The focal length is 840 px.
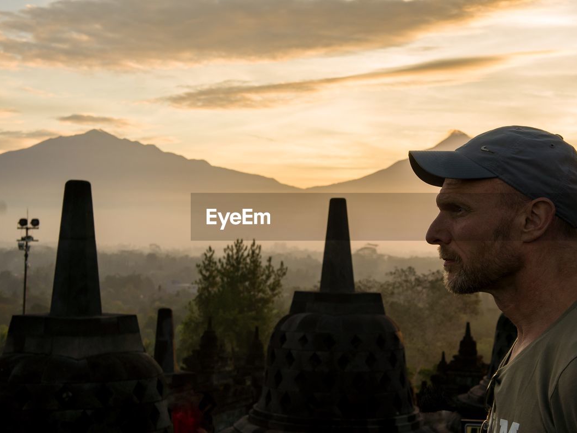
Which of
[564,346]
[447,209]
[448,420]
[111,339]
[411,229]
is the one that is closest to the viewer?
[564,346]

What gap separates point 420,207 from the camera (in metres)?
65.8

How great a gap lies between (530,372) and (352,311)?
14.6 m

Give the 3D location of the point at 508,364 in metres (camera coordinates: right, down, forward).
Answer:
(0.88, 0.59, 3.34)

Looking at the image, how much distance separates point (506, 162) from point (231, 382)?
26.7m

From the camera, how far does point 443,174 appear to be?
3.28 m

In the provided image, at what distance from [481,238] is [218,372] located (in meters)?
26.2

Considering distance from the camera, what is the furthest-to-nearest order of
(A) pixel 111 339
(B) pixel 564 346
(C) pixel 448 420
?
1. (C) pixel 448 420
2. (A) pixel 111 339
3. (B) pixel 564 346

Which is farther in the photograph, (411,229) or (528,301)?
(411,229)

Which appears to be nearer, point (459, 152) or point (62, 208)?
point (459, 152)

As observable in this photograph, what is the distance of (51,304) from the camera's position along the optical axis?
12492mm

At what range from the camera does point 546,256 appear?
324 cm

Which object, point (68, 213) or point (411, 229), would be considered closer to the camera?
point (68, 213)

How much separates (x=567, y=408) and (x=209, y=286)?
241 feet

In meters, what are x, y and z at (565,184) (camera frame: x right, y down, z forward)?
(1.05, -0.12, 3.17)

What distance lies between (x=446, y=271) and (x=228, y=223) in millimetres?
71263

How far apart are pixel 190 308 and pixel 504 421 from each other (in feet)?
243

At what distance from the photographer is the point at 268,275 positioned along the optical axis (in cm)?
7539

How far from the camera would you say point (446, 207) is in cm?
347

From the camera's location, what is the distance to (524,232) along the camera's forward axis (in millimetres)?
3238

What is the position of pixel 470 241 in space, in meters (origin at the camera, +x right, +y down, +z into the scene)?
(0.73, 0.10, 3.37)

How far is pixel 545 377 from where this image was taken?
297 cm

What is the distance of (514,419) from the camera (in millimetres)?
3059
